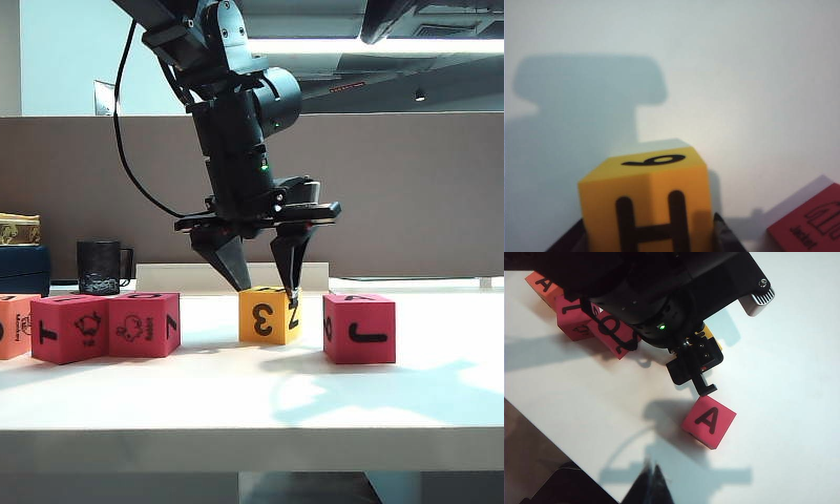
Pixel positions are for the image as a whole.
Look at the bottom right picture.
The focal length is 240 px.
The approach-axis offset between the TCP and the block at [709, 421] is 16.2 centimeters.
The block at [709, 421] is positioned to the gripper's right.
